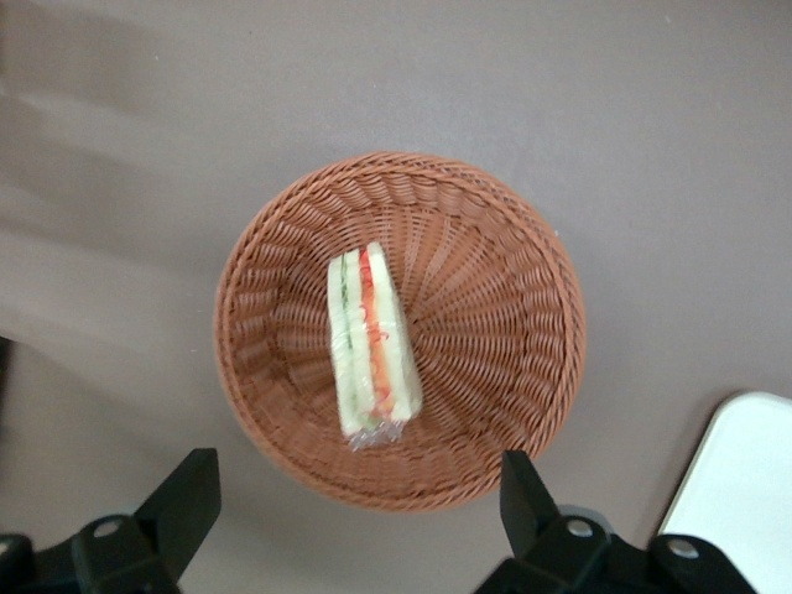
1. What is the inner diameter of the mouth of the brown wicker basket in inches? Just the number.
10.7
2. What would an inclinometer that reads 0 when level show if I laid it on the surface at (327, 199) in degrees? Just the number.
60
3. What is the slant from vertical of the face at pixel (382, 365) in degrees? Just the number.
50
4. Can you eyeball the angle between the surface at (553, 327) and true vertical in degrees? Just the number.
25
